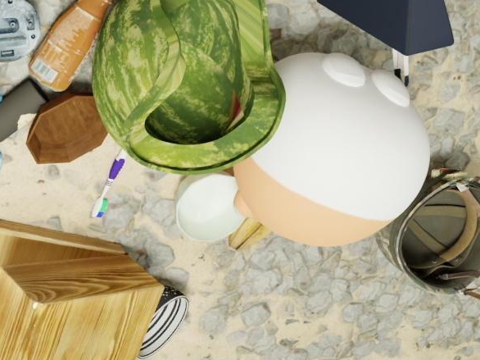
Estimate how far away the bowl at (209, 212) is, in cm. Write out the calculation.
Opposite edges: (175, 217), (244, 217)
Physical size ≈ 10.5 cm
Size in the image = 244 - 175 = 69 px
Focal length ≈ 750 px
Depth = focal length * physical size / size in the image = 750 * 10.5 / 69 = 114.1 cm
